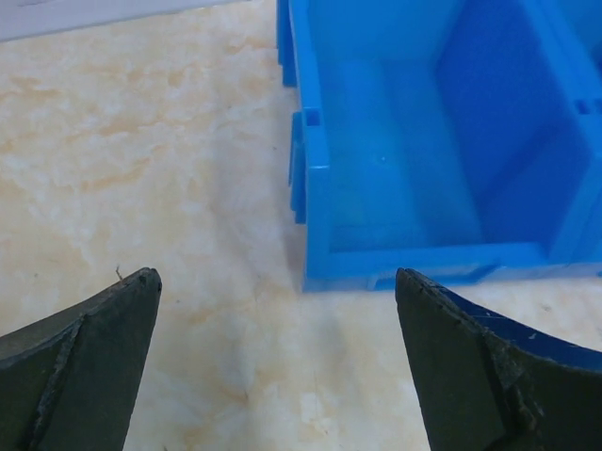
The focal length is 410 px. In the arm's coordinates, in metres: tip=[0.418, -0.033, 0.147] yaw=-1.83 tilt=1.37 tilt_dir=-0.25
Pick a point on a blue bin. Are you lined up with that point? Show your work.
Blue bin: at (462, 162)
Spot straight below the gripper: (282, 352)
Error right in the image ≈ 0.144 m
Error up in the image ≈ 0.145 m
Image right, in the arm's axes = (cos(yaw), sin(yaw)) = (cos(-1.83), sin(-1.83)) = (-0.256, -0.967)
Image up, in the arm's axes = (-sin(yaw), cos(yaw)) = (0.967, -0.256)
Move = error right * image right + error up * image up = 0.144 * (-0.256, -0.967) + 0.145 * (0.967, -0.256) = (0.103, -0.176) m
Goal = tip + move = (0.418, -0.033) + (0.103, -0.176) = (0.521, -0.209) m
Distance to move = sqrt(0.103^2 + (-0.176)^2) = 0.204 m
Lined up (within 0.02 m)? 0.204 >= 0.02, so no
